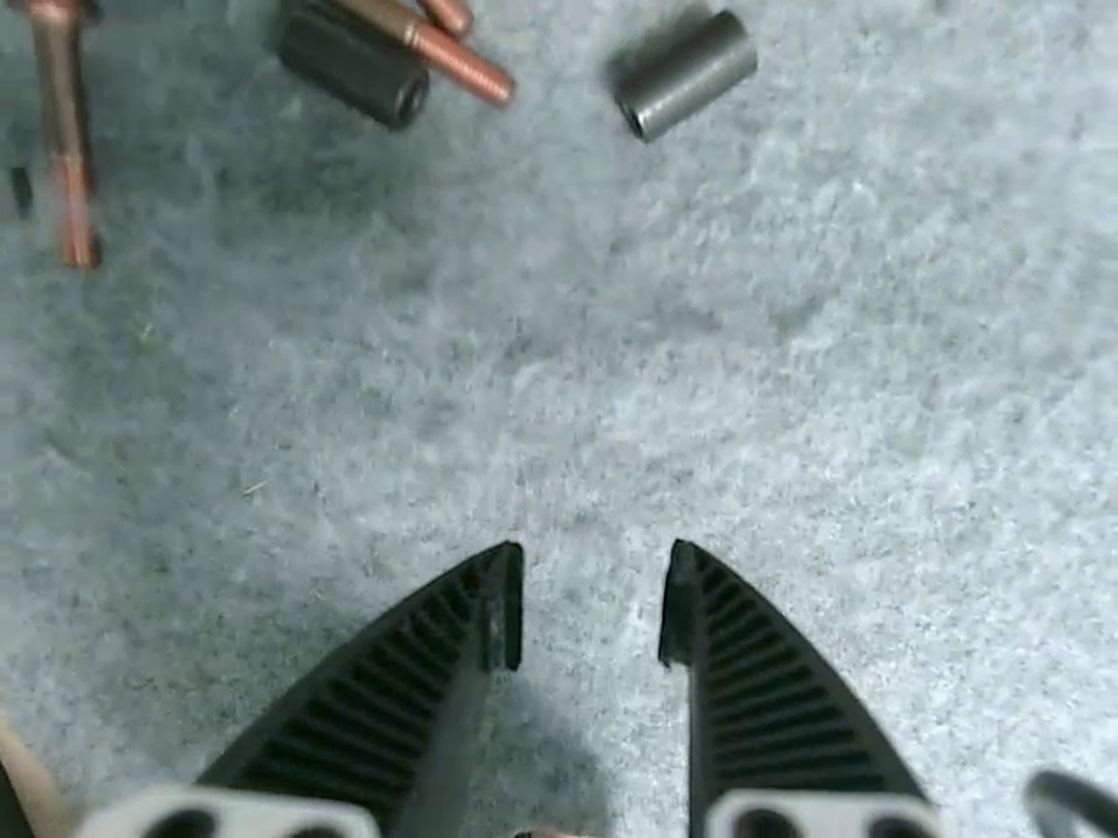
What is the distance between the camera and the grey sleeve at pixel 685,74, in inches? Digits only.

7.7

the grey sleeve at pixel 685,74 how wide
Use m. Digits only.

0.017

